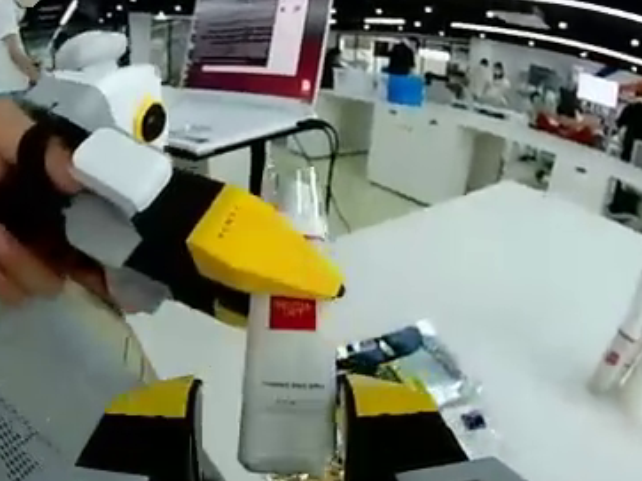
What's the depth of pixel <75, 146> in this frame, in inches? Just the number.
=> 4.8
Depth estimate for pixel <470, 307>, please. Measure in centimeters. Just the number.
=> 47.1
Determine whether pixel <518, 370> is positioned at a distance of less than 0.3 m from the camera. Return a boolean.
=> false
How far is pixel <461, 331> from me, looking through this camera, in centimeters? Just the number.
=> 42.5
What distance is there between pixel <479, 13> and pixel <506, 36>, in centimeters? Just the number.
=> 53.5
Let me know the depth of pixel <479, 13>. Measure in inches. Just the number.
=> 181.0
